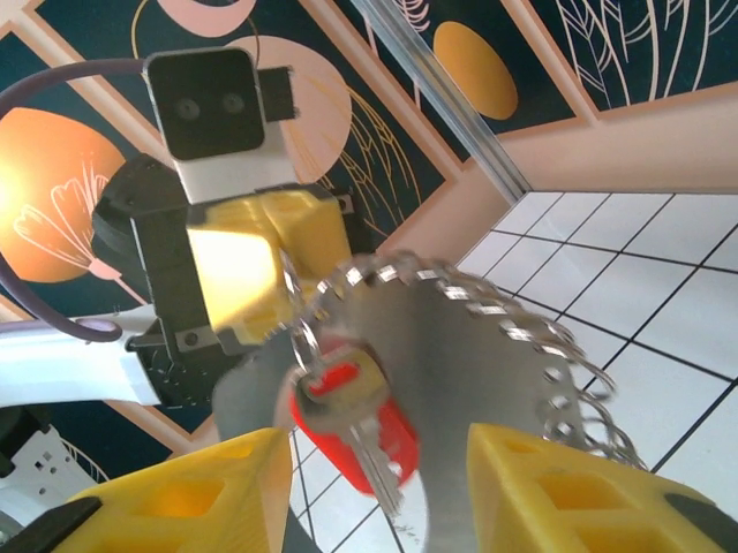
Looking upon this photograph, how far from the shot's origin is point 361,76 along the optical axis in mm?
774

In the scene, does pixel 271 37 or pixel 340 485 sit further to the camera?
pixel 271 37

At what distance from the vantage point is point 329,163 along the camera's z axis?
790mm

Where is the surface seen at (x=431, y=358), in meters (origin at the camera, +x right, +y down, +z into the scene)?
(0.017, 0.021, 0.124)

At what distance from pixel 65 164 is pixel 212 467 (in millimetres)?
781

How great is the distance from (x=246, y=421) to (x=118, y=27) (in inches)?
30.00

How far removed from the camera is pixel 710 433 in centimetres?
32.6

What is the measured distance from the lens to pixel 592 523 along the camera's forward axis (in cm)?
5.7

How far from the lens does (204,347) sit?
202 mm

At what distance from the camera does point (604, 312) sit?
48.3 cm

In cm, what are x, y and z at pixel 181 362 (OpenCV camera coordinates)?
(-8.3, 3.6, 20.2)

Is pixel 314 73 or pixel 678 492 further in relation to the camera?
pixel 314 73

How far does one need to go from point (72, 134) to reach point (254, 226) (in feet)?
2.341

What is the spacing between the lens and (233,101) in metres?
0.188

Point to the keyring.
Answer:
(367,424)

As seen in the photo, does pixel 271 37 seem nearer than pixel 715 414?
No

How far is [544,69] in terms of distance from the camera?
58.9cm

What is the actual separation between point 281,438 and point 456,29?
719mm
